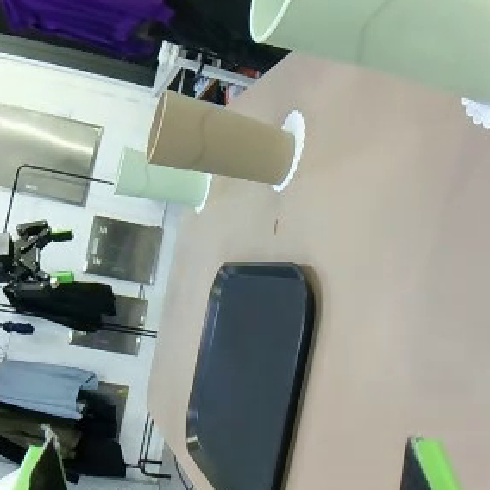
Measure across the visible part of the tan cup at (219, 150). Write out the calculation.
True size ≈ 7.1 cm
Edge pixels: (214, 173), (230, 111)
Size in the image = √((230 - 214)² + (173 - 111)²) = 64 px
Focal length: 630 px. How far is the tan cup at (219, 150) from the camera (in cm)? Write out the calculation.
Distance from the camera = focal length · true size / size in the image = 630 · 7.1 / 64 = 69.9 cm
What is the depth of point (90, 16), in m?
2.342
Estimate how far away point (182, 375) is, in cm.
100.3
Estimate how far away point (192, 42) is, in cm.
246.4
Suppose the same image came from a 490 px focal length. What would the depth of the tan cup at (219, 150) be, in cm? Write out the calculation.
Distance from the camera = focal length · true size / size in the image = 490 · 7.1 / 64 = 54.4 cm
